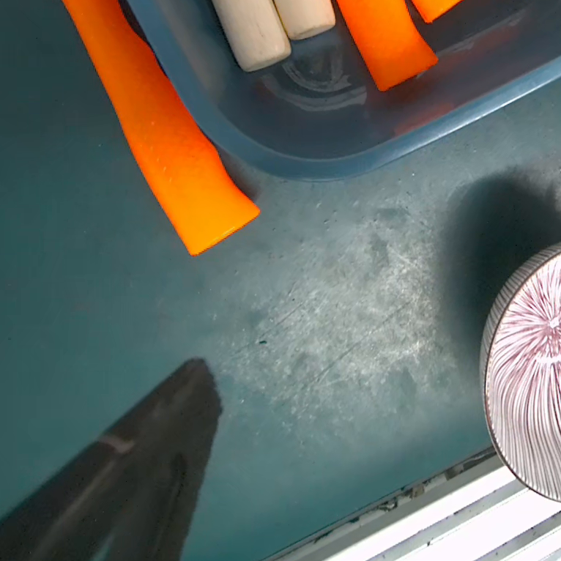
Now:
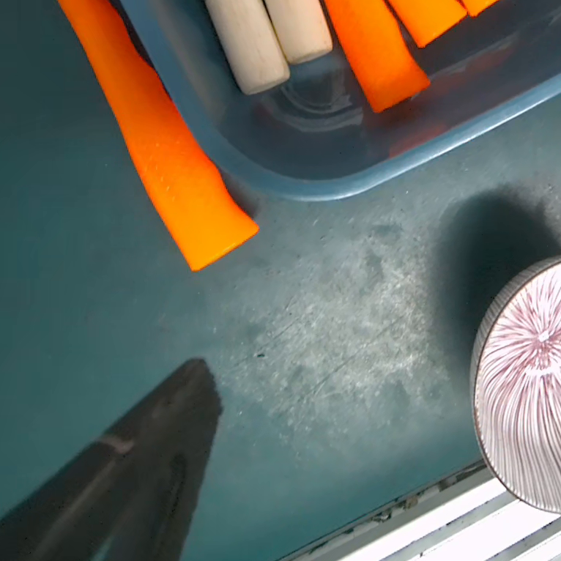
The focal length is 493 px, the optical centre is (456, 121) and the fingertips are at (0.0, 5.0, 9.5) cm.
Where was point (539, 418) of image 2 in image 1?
[549, 406]
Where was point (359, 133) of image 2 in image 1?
[363, 112]
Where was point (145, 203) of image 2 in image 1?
[141, 186]
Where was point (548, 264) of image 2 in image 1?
[560, 249]
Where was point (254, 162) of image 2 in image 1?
[255, 142]
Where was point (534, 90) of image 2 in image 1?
[546, 66]
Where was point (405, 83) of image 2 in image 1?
[411, 59]
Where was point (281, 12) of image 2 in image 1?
out of view
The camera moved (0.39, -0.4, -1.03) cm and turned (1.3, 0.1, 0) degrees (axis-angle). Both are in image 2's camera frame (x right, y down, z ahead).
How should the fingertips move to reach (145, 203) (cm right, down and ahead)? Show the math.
Same point in image 1: (141, 186)
Lens distortion: small
With the camera's turn undone = (141, 186) rotated by (-1.3, -0.1, 0) degrees = (139, 197)
Disparity in x = 139 - 145 = -6 px, too small to triangulate
Depth by eye ≈ 23.5 cm
Right of the camera ≈ -14.9 cm
Down from the camera ≈ 3.7 cm
Offset = (right, down, depth) - fingertips = (-14.9, 3.7, 23.5) - (0.0, 5.0, 9.5) = (-14.9, -1.3, 14.0) cm
If I closed now, would that point be between the fingertips? no
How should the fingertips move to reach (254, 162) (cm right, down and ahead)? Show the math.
Same point in image 1: (255, 142)
Lens distortion: small, but non-square pixels can throw off triangulation
Depth by eye ≈ 18.0 cm
Right of the camera = (x - centre x) × depth / focal length = (254 - 456) × 18.0 / 493 = -7.4 cm
Down from the camera = (y - centre y) × depth / focal length = (162 - 121) × 18.0 / 493 = 1.5 cm
Offset = (right, down, depth) - fingertips = (-7.4, 1.5, 18.0) - (0.0, 5.0, 9.5) = (-7.4, -3.5, 8.5) cm
If I closed now, would that point be between the fingertips? no
